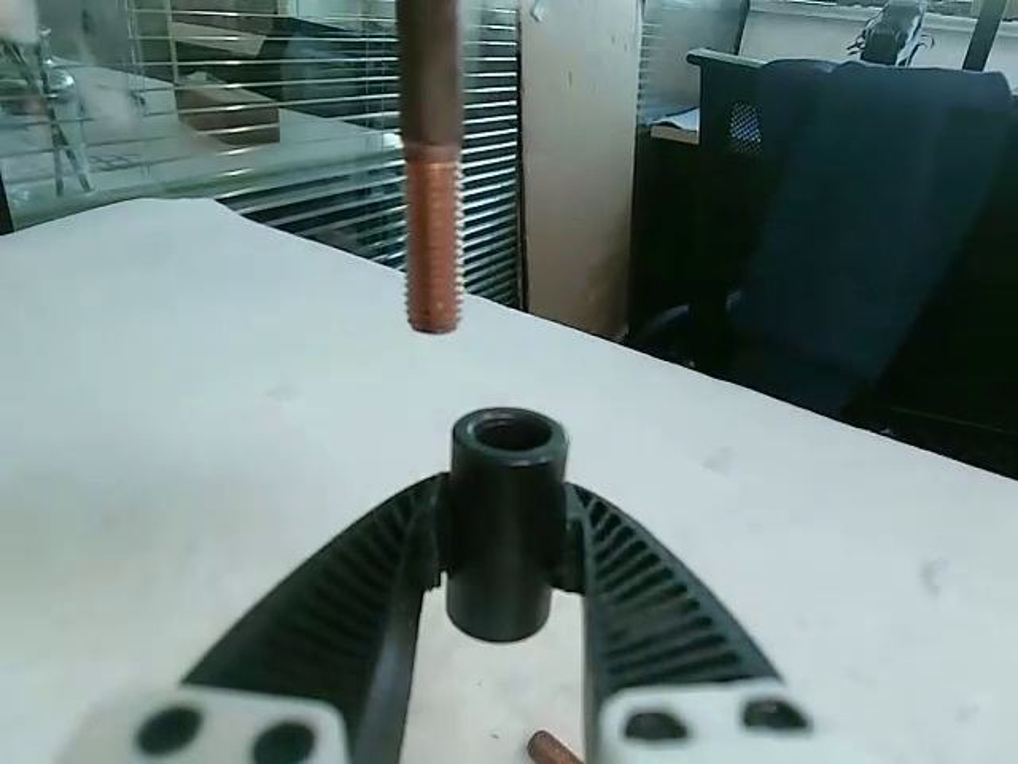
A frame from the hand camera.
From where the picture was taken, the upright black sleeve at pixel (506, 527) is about 117 mm away.
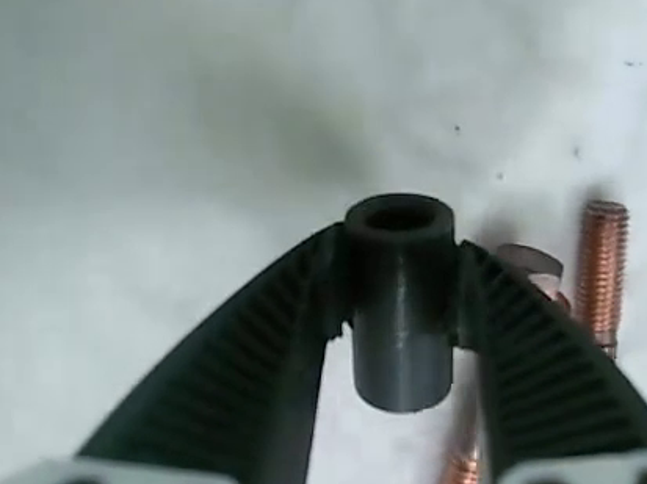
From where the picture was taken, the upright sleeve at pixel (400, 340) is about 129 mm away.
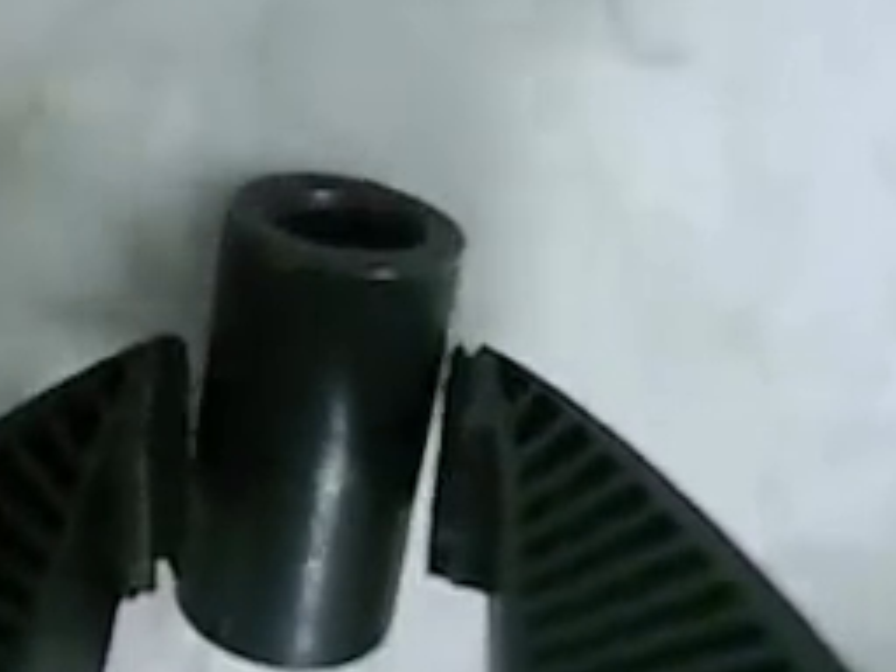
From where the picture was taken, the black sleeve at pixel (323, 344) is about 119 mm away.
